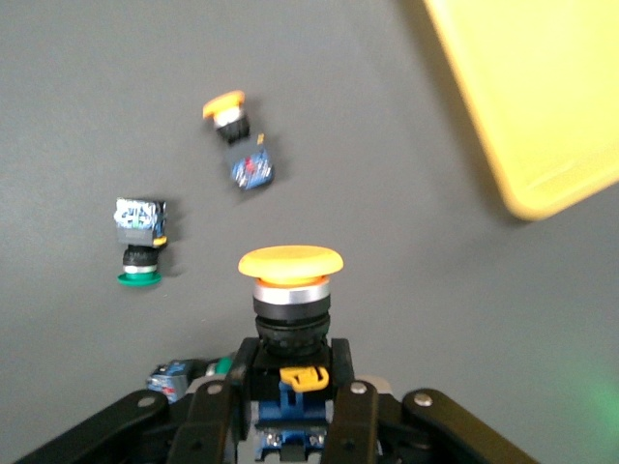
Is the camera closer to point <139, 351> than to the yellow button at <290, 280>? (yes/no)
no
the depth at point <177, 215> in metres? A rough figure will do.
Somewhere near 0.36 m.
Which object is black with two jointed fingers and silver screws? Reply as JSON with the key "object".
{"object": "robot gripper"}
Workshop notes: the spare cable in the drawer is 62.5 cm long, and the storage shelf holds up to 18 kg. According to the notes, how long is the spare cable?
62.5 cm
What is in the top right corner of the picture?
A yellow tray
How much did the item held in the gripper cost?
Can't tell from the photo
